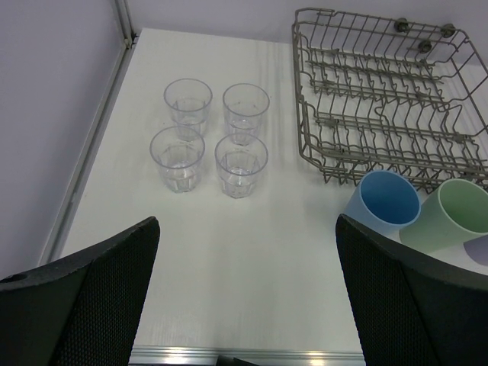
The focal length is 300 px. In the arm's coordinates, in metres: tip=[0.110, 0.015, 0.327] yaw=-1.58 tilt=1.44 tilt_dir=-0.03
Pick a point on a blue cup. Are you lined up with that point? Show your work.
Blue cup: pixel (383, 203)
Going straight down, the gripper lands at: (223, 318)
Gap right in the image ≈ 0.242 m
Gap up in the image ≈ 0.157 m
Image right, in the arm's axes = (cos(yaw), sin(yaw)) = (cos(-1.58), sin(-1.58)) = (-0.009, -1.000)
Image up, in the arm's axes = (-sin(yaw), cos(yaw)) = (1.000, -0.009)
Move = gap right * image right + gap up * image up = 0.242 * (-0.009, -1.000) + 0.157 * (1.000, -0.009) = (0.155, -0.243) m
Target = tip + move = (0.110, 0.015) + (0.155, -0.243) = (0.265, -0.228) m
Distance to move = sqrt(0.155^2 + (-0.243)^2) = 0.288 m
Lined up (within 0.02 m)? 0.288 >= 0.02, so no
